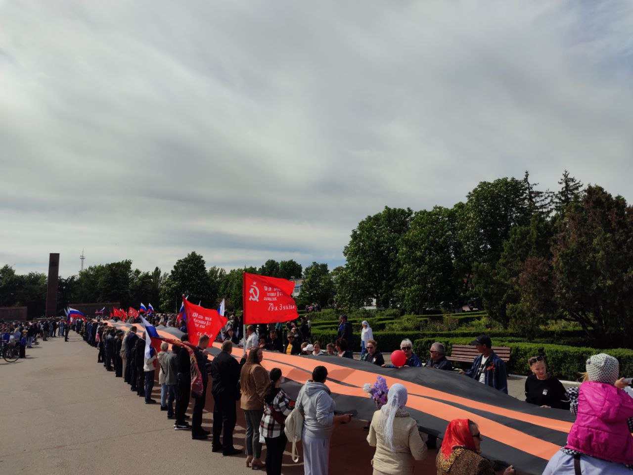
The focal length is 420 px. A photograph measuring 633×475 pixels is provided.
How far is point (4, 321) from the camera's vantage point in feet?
206

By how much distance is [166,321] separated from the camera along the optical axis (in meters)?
30.7

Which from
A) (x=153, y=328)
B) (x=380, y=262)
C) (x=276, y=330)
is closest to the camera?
(x=153, y=328)

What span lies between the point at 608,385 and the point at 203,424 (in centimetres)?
898

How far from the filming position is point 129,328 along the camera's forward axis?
70.3ft

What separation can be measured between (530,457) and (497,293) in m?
19.1

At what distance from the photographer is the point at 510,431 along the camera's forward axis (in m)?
4.73

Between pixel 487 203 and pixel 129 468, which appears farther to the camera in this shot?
pixel 487 203

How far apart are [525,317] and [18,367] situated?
77.1ft

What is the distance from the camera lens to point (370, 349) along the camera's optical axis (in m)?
9.29

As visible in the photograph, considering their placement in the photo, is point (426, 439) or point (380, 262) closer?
point (426, 439)

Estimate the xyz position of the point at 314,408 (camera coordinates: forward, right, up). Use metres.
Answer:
(5.55, -0.02, -2.26)

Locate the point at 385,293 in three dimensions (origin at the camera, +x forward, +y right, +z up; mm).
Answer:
(46188, 7591, -6176)

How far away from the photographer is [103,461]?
24.5ft

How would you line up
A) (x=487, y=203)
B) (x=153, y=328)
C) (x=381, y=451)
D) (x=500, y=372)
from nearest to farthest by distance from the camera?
(x=381, y=451) → (x=500, y=372) → (x=153, y=328) → (x=487, y=203)

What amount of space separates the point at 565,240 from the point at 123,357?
17783 mm

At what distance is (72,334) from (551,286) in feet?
165

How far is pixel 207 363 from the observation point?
1013cm

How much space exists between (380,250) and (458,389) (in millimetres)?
41198

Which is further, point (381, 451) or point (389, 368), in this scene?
point (389, 368)

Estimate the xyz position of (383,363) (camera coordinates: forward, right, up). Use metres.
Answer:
(9.39, 1.50, -2.83)

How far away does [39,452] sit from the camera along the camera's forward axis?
8023 millimetres

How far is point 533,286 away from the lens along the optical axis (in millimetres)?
16672
